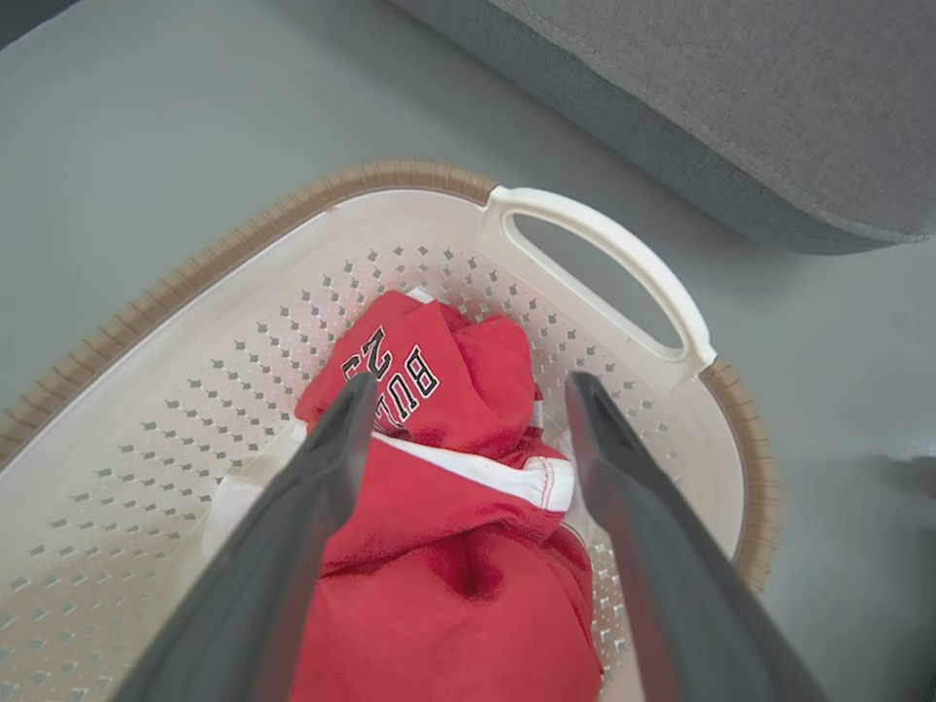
### To blur out the white handle for privacy, which half of the image can stay sharp, left or right?
Left.

### Suppose a sheet of paper hides the photo's right half. Would most of the laundry basket at (35, 566) be hidden?
No.

